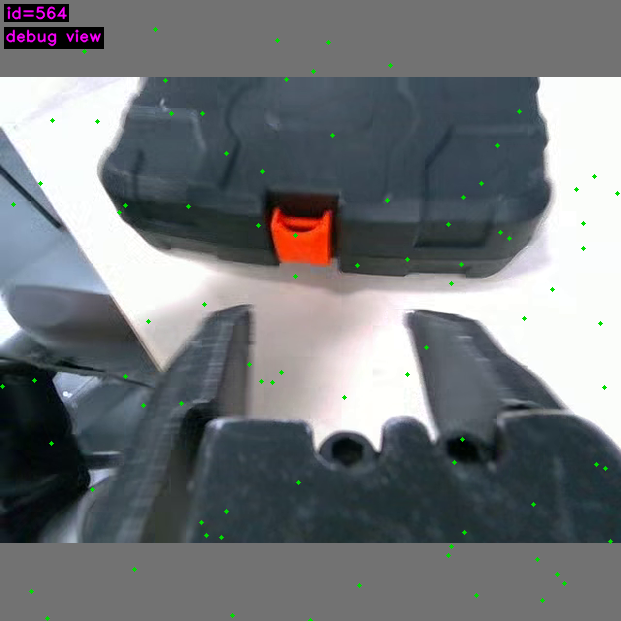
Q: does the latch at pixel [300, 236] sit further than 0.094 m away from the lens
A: yes
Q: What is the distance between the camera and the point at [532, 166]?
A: 0.172 m
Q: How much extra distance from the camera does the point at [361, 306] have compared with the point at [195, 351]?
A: 0.139 m
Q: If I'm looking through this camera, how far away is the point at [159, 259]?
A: 0.243 m
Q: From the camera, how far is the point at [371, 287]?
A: 0.217 m
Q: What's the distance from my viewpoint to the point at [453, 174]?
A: 0.174 m
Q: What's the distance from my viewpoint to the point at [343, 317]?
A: 0.212 m
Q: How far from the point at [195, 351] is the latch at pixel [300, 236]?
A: 0.113 m
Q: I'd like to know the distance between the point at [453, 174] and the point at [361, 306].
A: 0.080 m
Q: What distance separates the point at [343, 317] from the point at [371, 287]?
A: 0.024 m
